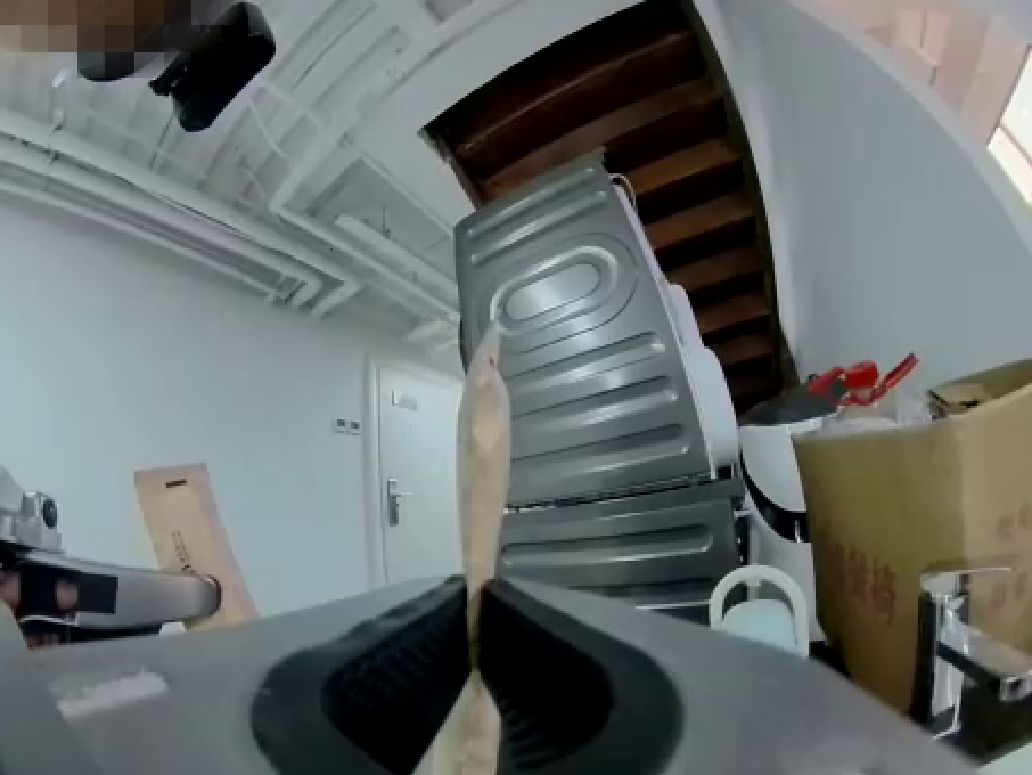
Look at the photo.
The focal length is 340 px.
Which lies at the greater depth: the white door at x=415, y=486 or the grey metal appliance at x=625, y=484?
the white door
